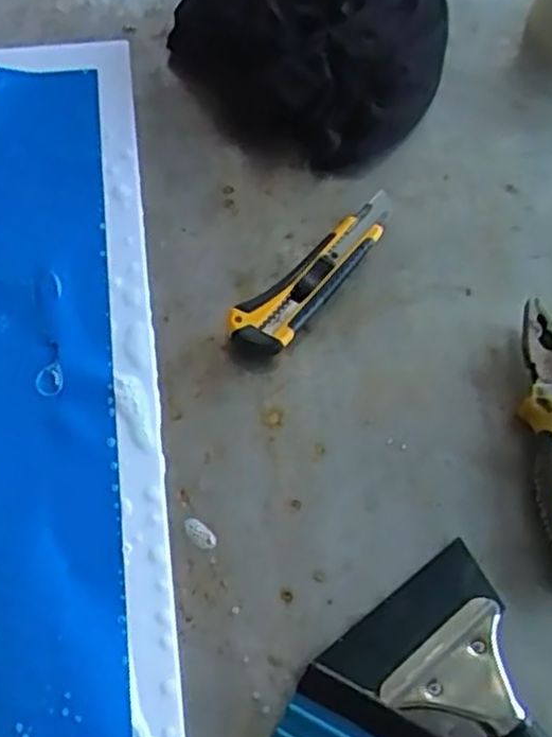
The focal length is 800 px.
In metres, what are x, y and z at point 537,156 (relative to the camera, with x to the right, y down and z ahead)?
(0.200, -0.162, 0.634)

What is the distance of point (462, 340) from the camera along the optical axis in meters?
0.567

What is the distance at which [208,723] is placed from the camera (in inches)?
17.64

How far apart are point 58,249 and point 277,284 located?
0.157 meters

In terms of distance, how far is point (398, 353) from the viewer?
561 mm

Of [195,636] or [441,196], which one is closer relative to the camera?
[195,636]

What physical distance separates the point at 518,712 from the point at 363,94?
1.421 feet

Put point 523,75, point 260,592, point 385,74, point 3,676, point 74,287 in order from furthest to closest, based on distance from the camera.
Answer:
1. point 523,75
2. point 385,74
3. point 74,287
4. point 260,592
5. point 3,676

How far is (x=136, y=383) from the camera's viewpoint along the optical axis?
528 mm

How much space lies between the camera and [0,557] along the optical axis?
0.469m

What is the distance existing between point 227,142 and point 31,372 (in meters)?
0.245

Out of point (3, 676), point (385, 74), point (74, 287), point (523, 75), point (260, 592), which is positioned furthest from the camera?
point (523, 75)

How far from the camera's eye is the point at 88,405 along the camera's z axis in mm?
519

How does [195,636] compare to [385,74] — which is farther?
[385,74]

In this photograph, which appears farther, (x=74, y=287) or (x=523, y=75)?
(x=523, y=75)

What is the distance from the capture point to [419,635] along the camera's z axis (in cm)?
46.5

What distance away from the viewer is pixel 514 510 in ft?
1.688

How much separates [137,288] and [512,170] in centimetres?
30.1

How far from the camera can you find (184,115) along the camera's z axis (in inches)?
25.43

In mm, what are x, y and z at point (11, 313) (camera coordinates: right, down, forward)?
(-184, -38, 542)

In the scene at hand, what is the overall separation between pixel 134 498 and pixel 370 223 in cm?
26.1

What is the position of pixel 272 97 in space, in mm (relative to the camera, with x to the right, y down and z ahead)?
(-3, -206, 614)

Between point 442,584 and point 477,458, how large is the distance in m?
0.089
